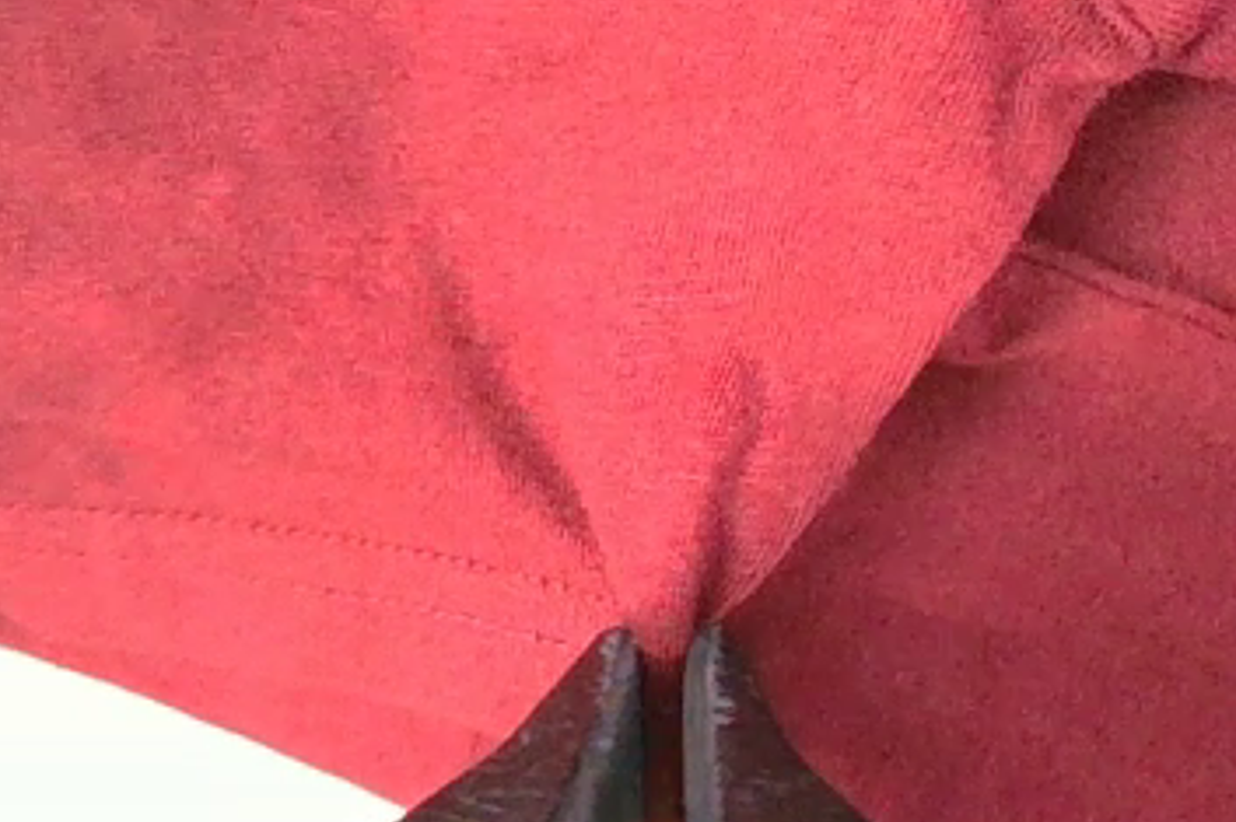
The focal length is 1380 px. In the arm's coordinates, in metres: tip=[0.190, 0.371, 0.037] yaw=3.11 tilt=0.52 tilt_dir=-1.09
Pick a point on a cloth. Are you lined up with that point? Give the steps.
Cloth: pixel (1094, 204)
Spot straight below the gripper: (695, 619)
Gap right in the picture ≈ 0.039 m
Gap up in the picture ≈ 0.049 m
Picture right, in the arm's axes = (cos(yaw), sin(yaw)) = (cos(3.11), sin(3.11)) = (-1.000, 0.032)
Picture up, in the arm's axes = (-sin(yaw), cos(yaw)) = (-0.032, -1.000)
Move = gap right * picture right + gap up * picture up = 0.039 * (-1.000, 0.032) + 0.049 * (-0.032, -1.000) = (-0.041, -0.048) m
Target = tip + move = (0.190, 0.371) + (-0.041, -0.048) = (0.149, 0.323) m
Distance to move = sqrt((-0.041)^2 + (-0.048)^2) = 0.063 m
Lined up (within 0.02 m)? 0.063 >= 0.02, so no
